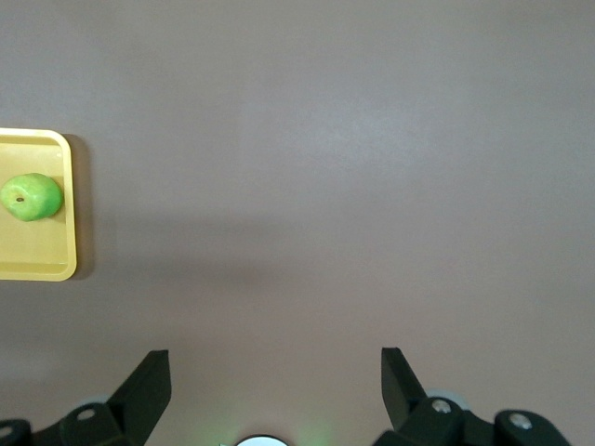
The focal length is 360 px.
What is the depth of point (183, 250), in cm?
66.1
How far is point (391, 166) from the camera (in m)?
0.636
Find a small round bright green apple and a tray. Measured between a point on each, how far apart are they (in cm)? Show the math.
Small round bright green apple: pixel (32, 197), depth ≈ 58.3 cm
Tray: pixel (38, 250), depth ≈ 66.3 cm
Offset in the image plane ≈ 10.4 cm
Depth offset = 66.3 - 58.3 = 8.0 cm
Straight-line distance = √(offset in the image plane² + depth offset²) = √(10.4² + 8.0²) = 13.1 cm
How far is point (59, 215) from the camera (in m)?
0.652
